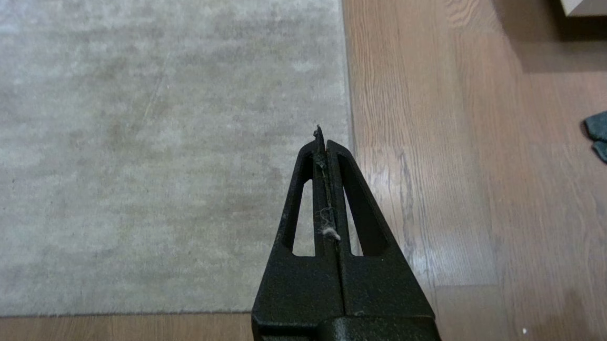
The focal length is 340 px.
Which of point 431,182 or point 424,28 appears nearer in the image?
point 431,182

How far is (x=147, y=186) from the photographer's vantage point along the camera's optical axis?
28.10 inches

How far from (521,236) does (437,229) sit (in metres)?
0.171

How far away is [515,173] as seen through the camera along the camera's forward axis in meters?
0.737

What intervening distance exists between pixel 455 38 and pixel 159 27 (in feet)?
2.419

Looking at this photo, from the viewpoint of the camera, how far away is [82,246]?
0.679 m

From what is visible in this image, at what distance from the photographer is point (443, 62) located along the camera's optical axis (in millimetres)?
824

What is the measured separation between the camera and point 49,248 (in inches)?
26.74

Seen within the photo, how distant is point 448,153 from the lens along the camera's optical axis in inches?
29.56

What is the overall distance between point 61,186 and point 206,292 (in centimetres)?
39.3

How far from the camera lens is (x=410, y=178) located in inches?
28.83

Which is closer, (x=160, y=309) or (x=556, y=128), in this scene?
(x=160, y=309)

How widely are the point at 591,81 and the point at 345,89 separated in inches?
23.07

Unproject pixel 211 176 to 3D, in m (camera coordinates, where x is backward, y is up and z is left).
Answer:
(-0.720, -0.012, 0.194)

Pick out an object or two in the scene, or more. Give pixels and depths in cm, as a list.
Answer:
- rug (141, 133): 75.0 cm

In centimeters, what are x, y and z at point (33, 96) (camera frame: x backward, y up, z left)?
(-77.0, 17.2, 62.8)

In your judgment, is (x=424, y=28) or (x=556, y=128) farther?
(x=424, y=28)

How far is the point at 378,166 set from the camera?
73.9 centimetres
